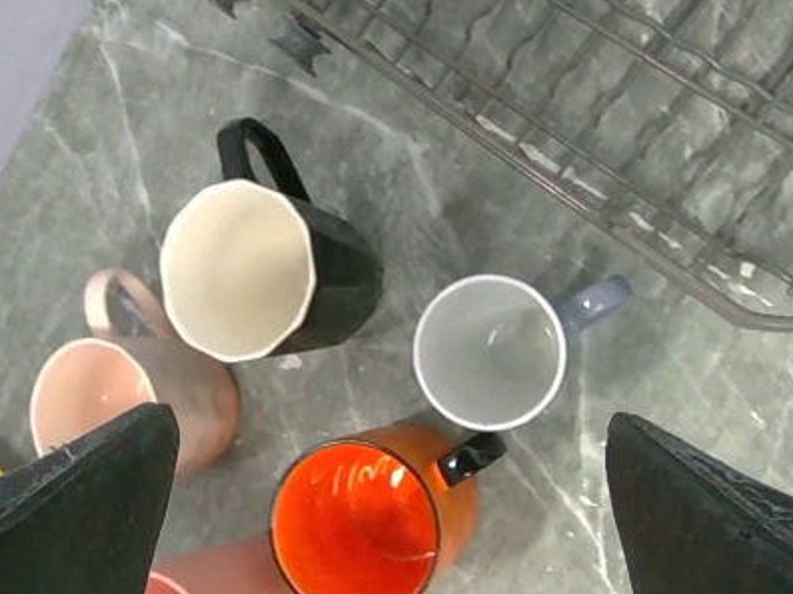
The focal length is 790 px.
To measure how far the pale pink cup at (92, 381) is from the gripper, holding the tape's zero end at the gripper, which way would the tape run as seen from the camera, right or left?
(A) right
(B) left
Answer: (B)
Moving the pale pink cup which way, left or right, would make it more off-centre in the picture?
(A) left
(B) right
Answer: (A)
